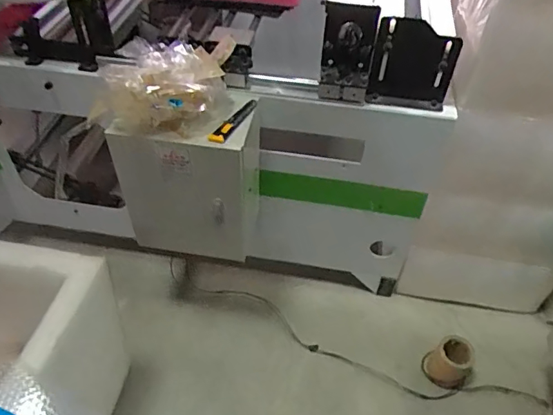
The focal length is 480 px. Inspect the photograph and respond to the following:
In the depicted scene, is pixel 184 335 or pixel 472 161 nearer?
pixel 472 161

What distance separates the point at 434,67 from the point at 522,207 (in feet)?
1.526

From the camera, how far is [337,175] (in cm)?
129.5

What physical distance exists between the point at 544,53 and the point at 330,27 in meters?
0.439

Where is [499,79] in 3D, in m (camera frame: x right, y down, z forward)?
(0.478, -0.274, 1.024)

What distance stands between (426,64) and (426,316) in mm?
810

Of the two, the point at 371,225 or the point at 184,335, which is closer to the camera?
the point at 371,225

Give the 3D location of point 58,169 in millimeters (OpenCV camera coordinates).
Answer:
(-685, -118, 1500)

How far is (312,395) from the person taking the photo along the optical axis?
1.474 m

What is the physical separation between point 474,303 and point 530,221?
0.360 m

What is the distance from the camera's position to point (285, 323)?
5.099 ft

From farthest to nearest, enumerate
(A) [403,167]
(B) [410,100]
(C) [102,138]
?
(C) [102,138] > (A) [403,167] > (B) [410,100]

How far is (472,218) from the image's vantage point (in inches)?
51.42

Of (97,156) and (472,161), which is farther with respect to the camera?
(97,156)

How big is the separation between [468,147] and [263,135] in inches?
19.65

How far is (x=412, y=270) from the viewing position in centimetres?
149.6

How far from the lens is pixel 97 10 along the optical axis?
1123 mm

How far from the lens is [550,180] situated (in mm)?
1167

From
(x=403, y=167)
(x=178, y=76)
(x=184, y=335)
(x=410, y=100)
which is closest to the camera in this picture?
(x=178, y=76)

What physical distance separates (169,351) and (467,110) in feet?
3.815

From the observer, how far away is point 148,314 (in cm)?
164.8

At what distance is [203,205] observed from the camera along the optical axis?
3.778 feet

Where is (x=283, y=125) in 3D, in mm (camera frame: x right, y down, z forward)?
(17, -203, 1193)
